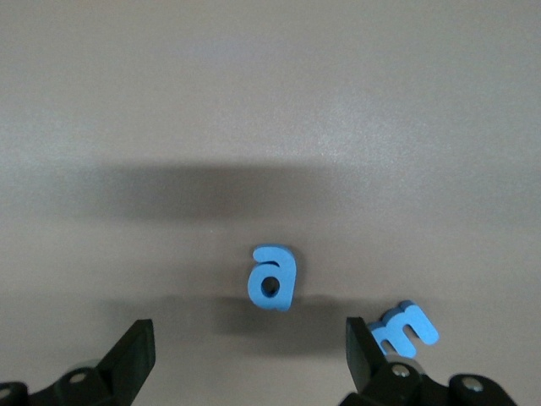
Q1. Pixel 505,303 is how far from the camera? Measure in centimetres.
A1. 17.2 centimetres

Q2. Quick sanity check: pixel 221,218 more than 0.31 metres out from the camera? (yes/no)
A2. no

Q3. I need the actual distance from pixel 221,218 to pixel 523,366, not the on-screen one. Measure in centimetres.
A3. 18.0 centimetres

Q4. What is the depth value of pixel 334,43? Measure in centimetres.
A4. 16.3 centimetres

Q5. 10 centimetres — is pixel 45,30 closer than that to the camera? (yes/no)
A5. no

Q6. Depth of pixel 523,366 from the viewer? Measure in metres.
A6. 0.174 metres

